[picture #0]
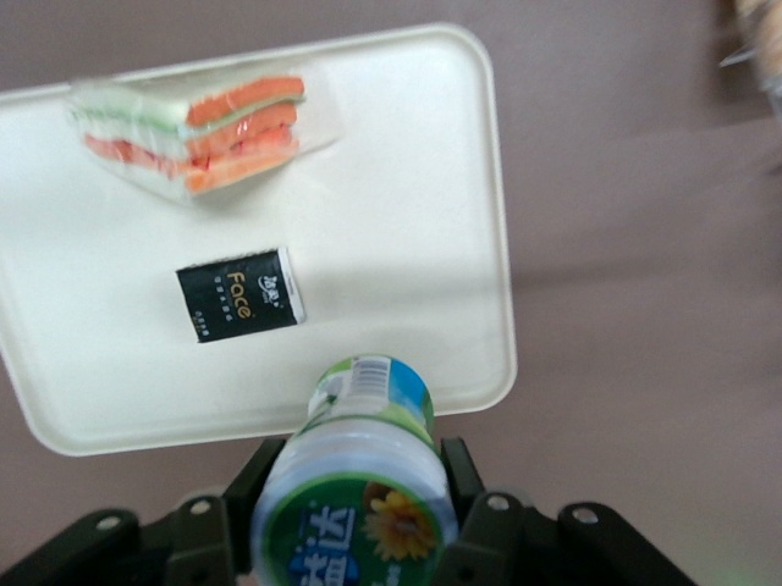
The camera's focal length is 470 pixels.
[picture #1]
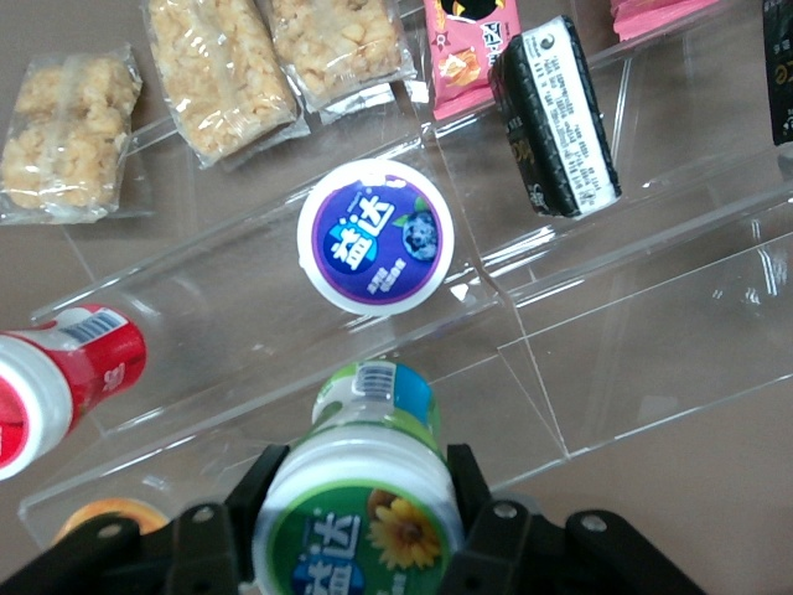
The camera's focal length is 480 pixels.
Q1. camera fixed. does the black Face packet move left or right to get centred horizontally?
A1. left

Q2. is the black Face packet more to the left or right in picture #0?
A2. left

